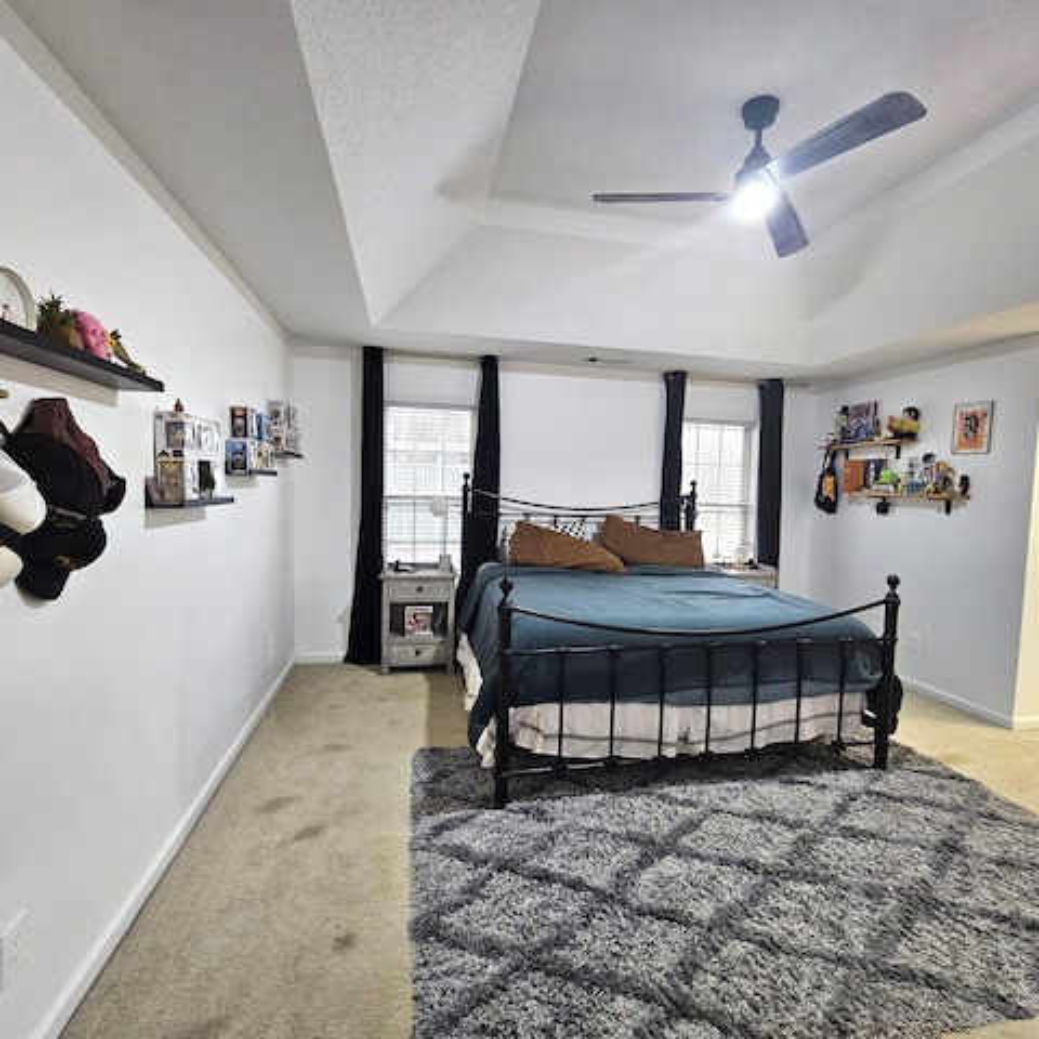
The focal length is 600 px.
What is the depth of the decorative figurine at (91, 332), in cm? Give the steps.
Edges: (84, 311), (103, 359)
Physical size ~ 12.5 cm
Size in the image = sqrt((103 - 84)**2 + (359 - 311)**2) = 52 px
Distance from the camera = focal length * physical size / size in the image = 600 * 12.5 / 52 = 144.2 cm
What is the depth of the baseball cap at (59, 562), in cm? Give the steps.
Edges: (21, 594), (98, 518)
Physical size ~ 23.9 cm
Size in the image = sqrt((98 - 21)**2 + (594 - 518)**2) = 108 px
Distance from the camera = focal length * physical size / size in the image = 600 * 23.9 / 108 = 132.8 cm
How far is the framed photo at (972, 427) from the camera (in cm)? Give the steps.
Edges: (972, 402), (972, 454)
Physical size ~ 32.4 cm
Size in the image = 454 - 402 = 52 px
Distance from the camera = focal length * physical size / size in the image = 600 * 32.4 / 52 = 373.8 cm
